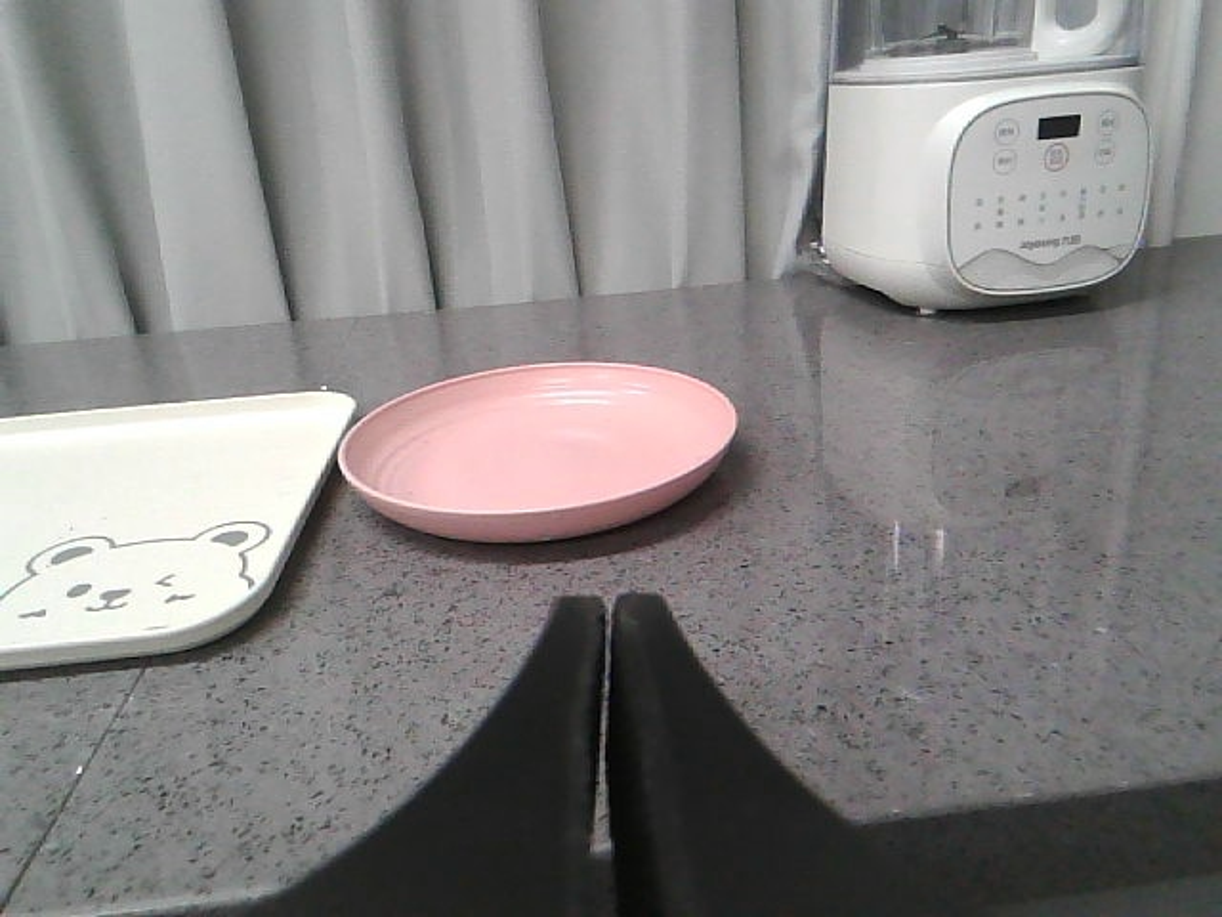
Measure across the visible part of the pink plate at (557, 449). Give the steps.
Physical size ≈ 18.8 cm
Opposite edges: (344, 474), (733, 430)
Size in the image = sqrt((733 - 344)^2 + (474 - 430)^2) = 391 px
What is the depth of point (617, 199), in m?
0.854
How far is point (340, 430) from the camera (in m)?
0.526
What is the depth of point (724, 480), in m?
0.469
